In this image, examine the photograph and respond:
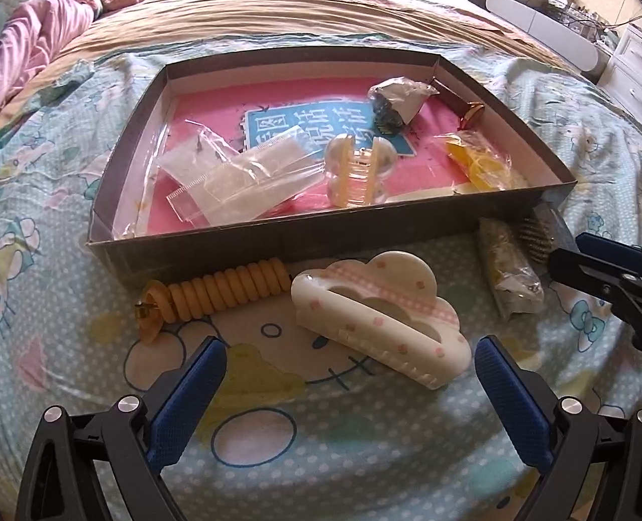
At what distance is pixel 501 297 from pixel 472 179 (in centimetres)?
9.5

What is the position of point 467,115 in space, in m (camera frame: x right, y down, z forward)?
(0.123, -0.125, 0.223)

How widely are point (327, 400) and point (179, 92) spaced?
30.0 centimetres

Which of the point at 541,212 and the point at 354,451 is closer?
the point at 354,451

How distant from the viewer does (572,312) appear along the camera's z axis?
14.3 cm

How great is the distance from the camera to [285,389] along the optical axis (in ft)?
0.403

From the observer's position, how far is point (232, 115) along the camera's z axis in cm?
23.4

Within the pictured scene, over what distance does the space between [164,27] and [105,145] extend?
488 millimetres

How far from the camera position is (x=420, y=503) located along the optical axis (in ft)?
0.307

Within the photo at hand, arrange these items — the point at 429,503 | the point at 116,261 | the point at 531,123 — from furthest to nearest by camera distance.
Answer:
the point at 531,123
the point at 116,261
the point at 429,503

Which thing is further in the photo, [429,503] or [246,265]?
[246,265]

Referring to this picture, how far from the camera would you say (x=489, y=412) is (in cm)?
11.4

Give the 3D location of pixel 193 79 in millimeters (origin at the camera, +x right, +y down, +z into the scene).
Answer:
(-130, -177, 250)

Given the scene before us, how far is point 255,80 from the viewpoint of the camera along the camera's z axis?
0.269 meters

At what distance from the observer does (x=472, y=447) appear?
0.350ft

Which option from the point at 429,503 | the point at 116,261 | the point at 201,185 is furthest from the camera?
the point at 201,185

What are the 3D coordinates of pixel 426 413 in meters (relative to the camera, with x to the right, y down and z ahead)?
(0.044, 0.067, 0.116)

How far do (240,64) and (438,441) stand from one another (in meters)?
0.334

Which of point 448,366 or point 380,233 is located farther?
point 380,233

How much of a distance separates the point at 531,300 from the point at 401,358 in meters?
0.080

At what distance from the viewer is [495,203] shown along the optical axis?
0.500 feet

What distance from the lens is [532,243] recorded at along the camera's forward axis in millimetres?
158

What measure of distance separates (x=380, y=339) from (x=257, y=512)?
0.297ft
